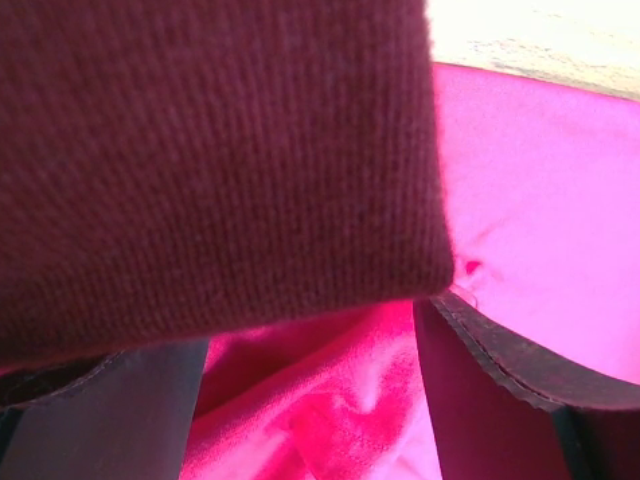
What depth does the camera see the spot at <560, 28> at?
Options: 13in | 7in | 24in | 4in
7in

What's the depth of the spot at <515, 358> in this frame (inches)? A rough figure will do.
3in

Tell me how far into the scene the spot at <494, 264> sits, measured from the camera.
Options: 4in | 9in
9in

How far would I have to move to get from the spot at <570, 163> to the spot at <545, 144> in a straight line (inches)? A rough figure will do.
1in

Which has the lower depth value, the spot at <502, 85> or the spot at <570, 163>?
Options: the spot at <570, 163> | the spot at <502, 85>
the spot at <502, 85>

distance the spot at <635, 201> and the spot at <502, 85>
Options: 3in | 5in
5in

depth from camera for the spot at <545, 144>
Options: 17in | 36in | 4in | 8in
8in

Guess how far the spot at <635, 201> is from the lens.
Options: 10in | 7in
10in

